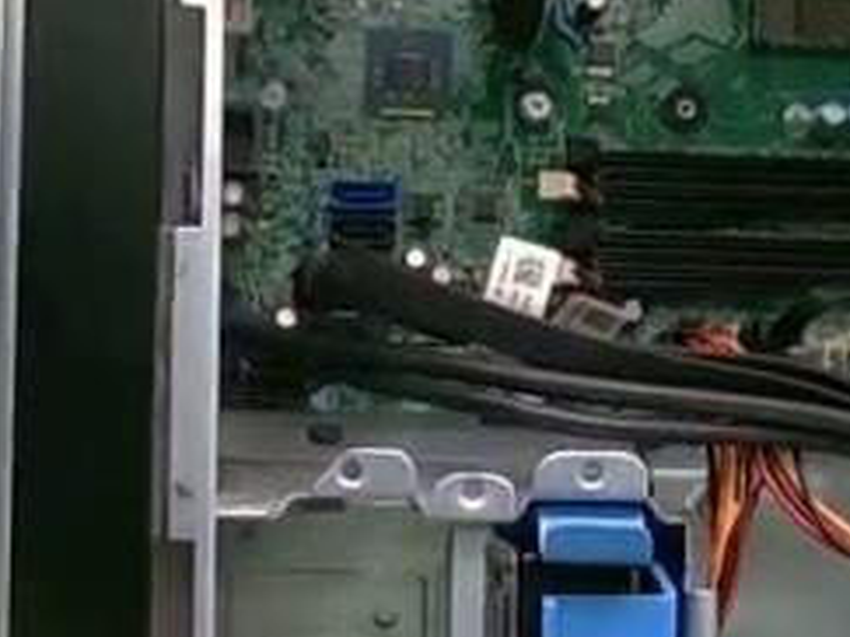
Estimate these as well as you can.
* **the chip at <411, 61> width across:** 2.2cm
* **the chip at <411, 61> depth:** 35.0cm
